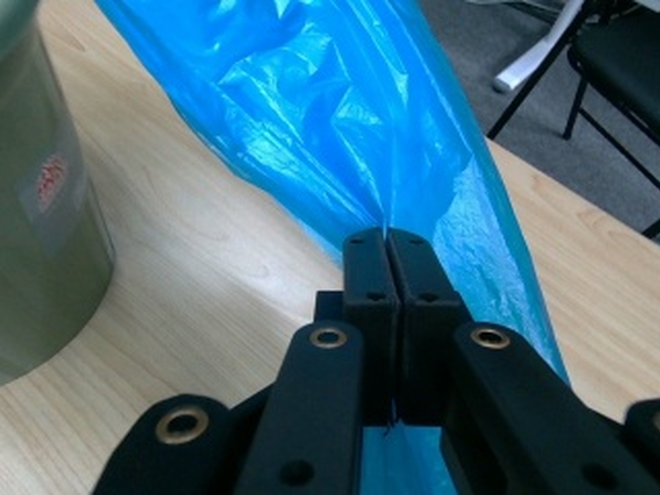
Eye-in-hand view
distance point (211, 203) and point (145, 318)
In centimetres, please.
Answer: about 10.1 cm
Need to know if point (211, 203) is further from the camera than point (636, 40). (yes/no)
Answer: no
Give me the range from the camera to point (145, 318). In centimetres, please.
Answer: about 29.5 cm
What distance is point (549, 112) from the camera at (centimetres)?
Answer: about 143.2 cm
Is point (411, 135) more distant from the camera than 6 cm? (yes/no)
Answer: yes
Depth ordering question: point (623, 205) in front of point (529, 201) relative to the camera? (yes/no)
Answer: no
